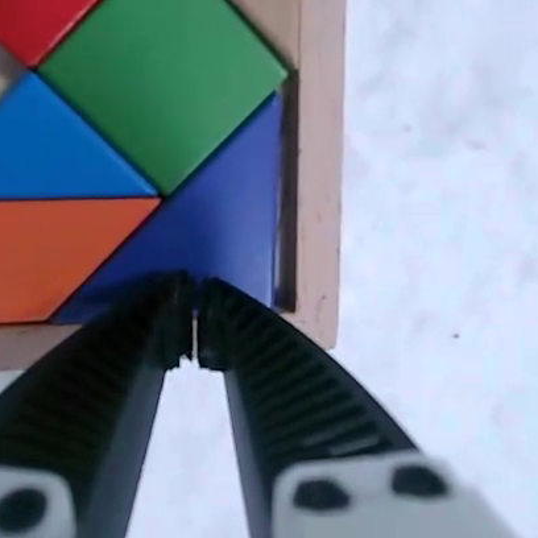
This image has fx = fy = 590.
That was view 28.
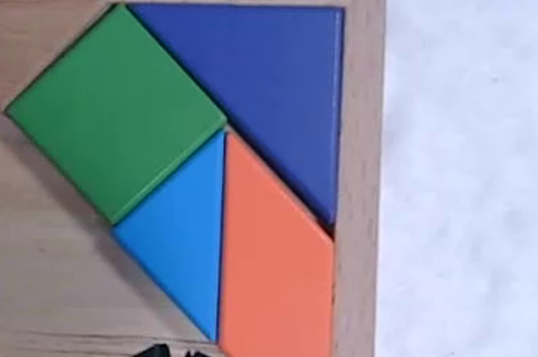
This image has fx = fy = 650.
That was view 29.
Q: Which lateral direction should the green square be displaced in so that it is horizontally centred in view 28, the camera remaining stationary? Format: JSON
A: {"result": "right"}
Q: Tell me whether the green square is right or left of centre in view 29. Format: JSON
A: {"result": "left"}
